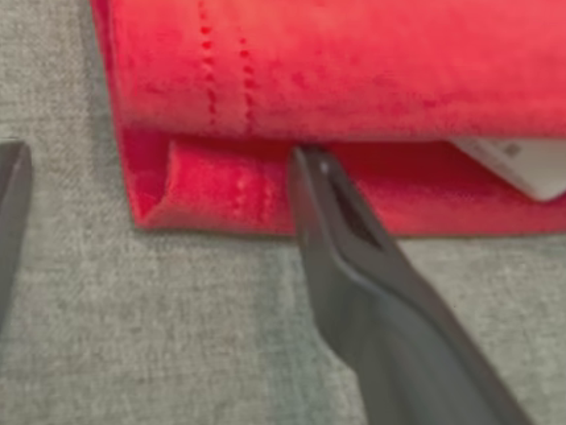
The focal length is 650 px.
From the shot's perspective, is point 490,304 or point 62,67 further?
point 490,304

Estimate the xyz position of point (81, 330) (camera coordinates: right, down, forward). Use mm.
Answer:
(-30, 18, 94)

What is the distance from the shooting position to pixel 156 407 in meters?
0.096

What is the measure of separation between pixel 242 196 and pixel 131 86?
2.6 centimetres

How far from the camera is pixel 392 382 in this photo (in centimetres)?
7.6

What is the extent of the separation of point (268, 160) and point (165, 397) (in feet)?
0.129

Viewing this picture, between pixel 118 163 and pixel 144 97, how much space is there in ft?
0.066

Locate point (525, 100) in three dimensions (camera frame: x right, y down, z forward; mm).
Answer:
(34, -16, 98)

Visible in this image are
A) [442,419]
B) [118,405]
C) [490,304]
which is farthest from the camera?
[490,304]

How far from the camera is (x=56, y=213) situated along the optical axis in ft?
0.317

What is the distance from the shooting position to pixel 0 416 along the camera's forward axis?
8.7 cm

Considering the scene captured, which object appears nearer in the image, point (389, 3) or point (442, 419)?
point (442, 419)

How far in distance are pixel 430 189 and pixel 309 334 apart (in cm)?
3.4

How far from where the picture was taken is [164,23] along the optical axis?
86 mm

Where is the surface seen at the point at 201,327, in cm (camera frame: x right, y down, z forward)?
(-1.3, 1.8, 10.2)

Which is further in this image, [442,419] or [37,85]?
[37,85]

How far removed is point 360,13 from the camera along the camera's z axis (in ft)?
0.310

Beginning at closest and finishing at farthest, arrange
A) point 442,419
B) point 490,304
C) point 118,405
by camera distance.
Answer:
point 442,419
point 118,405
point 490,304

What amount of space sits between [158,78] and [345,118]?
0.089ft

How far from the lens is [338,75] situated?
0.092 metres

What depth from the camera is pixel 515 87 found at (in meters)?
0.098

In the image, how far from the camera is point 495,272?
0.127m

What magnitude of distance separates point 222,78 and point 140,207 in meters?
0.025
